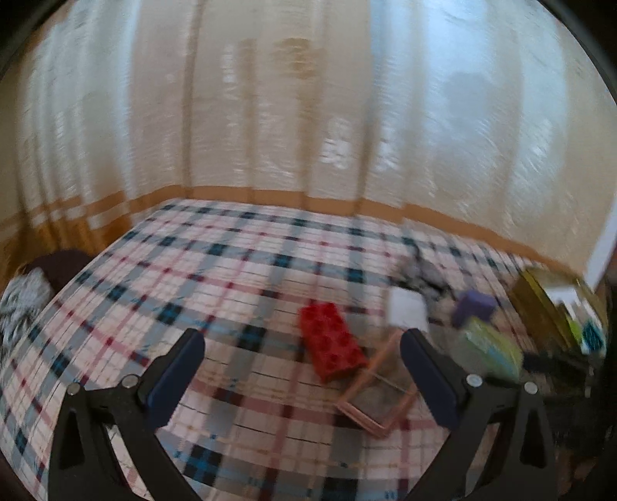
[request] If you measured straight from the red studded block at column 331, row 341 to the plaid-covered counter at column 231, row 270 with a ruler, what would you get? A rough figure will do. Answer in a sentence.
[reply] Taking depth into account, the red studded block at column 331, row 341 and the plaid-covered counter at column 231, row 270 are 0.14 m apart.
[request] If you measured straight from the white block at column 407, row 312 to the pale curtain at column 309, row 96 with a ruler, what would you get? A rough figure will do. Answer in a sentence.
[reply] Taking depth into account, the white block at column 407, row 312 and the pale curtain at column 309, row 96 are 0.31 m apart.
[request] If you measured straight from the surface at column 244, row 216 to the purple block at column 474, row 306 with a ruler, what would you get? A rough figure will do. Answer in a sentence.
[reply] Taking depth into account, the surface at column 244, row 216 and the purple block at column 474, row 306 are 0.34 m apart.
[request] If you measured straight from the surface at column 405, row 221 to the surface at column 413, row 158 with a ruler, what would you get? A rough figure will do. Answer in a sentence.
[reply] Taking depth into account, the surface at column 405, row 221 and the surface at column 413, row 158 are 0.11 m apart.
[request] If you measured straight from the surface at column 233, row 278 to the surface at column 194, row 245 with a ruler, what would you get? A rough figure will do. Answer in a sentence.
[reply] Taking depth into account, the surface at column 233, row 278 and the surface at column 194, row 245 are 0.09 m apart.
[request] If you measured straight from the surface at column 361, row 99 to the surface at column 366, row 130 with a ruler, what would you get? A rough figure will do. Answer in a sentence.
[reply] Taking depth into account, the surface at column 361, row 99 and the surface at column 366, row 130 are 0.05 m apart.
